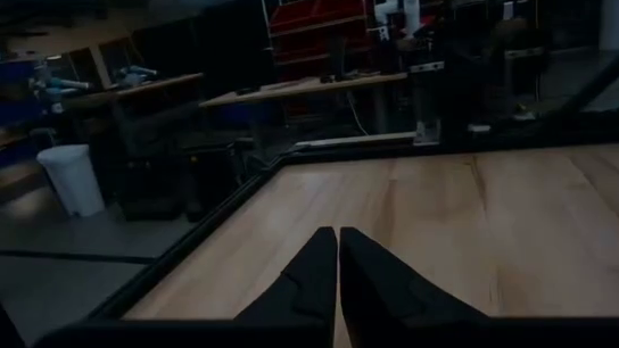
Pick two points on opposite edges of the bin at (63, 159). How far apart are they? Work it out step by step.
True size ≈ 64.3 cm
Edges: (61, 146), (79, 215)
Size in the image = √((79 - 61)² + (215 - 146)²) = 71 px
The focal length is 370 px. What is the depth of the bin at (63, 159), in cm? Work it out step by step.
Distance = focal length × true size / size in the image = 370 × 64.3 / 71 = 335.1 cm
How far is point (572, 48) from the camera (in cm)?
457.3
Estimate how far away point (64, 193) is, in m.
3.25
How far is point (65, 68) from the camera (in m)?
4.08
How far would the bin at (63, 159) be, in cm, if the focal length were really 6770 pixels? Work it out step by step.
Distance = focal length × true size / size in the image = 6770 × 64.3 / 71 = 6131.1 cm
